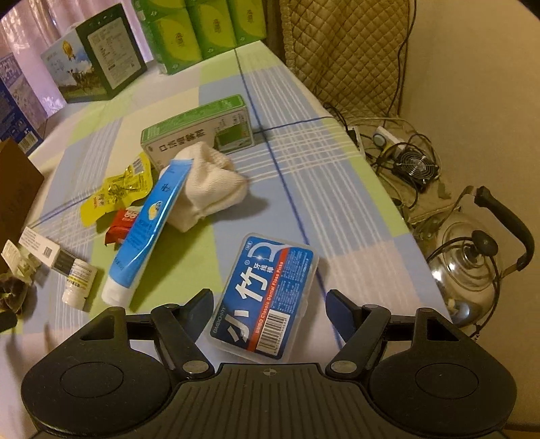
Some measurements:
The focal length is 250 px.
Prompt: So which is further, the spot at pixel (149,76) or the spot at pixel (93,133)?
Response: The spot at pixel (149,76), it's more distant.

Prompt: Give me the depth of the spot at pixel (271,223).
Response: It's roughly 22.5 cm from the lens.

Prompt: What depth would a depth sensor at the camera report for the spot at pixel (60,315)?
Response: Approximately 20.0 cm.

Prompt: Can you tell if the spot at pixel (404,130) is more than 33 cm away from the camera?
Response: Yes.

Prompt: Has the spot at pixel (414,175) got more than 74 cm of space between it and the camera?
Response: No.

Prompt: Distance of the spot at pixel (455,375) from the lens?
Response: It's roughly 4.4 cm from the lens.

